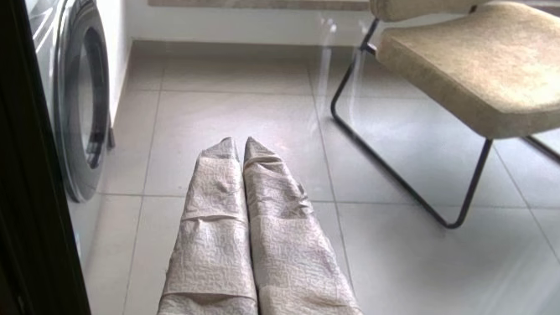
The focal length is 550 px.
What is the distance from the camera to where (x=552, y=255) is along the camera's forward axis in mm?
1494

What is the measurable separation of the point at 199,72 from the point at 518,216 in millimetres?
1070

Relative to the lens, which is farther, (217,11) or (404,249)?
(217,11)

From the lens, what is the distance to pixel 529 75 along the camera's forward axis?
56.67 inches

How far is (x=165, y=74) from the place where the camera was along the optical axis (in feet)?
6.131

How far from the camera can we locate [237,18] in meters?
1.899

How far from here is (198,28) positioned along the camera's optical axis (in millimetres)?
1907

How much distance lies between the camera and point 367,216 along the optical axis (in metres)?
1.532

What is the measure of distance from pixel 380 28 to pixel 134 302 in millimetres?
1015

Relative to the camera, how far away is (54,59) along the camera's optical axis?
901mm

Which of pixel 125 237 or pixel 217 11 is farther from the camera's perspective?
pixel 217 11

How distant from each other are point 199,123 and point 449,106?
723 millimetres

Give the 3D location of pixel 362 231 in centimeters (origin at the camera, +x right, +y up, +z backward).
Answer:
(21.5, -20.1, -148.8)

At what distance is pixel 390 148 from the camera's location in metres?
1.738

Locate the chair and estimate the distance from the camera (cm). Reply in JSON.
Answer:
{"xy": [495, 49], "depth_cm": 153.7}

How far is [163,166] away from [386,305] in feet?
2.312

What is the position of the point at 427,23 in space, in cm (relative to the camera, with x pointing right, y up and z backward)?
(40.7, 36.9, -164.7)
